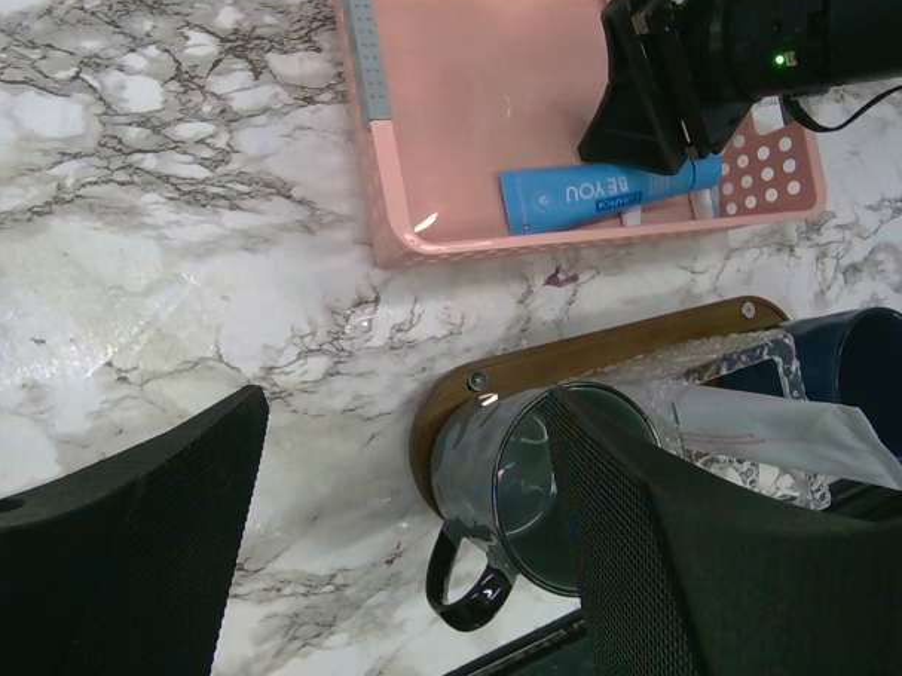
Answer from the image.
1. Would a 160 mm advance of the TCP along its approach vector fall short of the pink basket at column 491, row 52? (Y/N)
Y
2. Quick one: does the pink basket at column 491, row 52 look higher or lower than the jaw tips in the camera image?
The pink basket at column 491, row 52 is higher in the camera image.
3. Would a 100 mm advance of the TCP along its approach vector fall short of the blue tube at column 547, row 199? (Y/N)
Y
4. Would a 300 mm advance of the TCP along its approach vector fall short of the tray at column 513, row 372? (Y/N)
N
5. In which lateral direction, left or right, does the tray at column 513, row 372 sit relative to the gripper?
Pretty sure it's right.
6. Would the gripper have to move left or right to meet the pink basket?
Right.
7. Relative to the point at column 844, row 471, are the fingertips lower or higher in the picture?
In the picture, the fingertips appear higher than the point at column 844, row 471.
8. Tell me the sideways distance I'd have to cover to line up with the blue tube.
Looks like 81 mm right.
